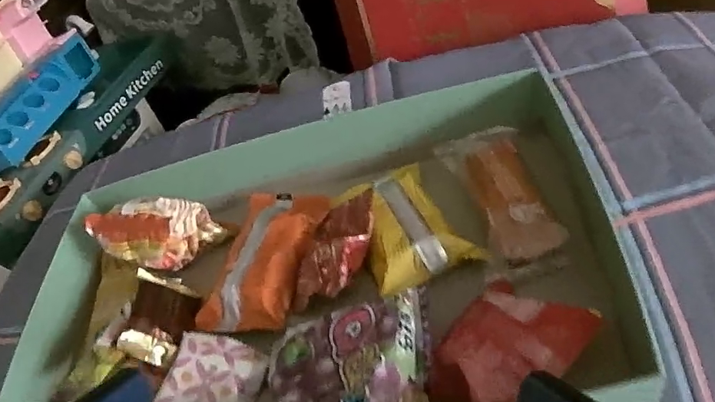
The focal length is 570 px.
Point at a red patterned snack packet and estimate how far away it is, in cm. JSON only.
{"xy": [333, 261], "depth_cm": 33.9}
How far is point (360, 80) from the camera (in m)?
0.529
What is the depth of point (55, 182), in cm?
79.3
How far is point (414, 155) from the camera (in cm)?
41.1
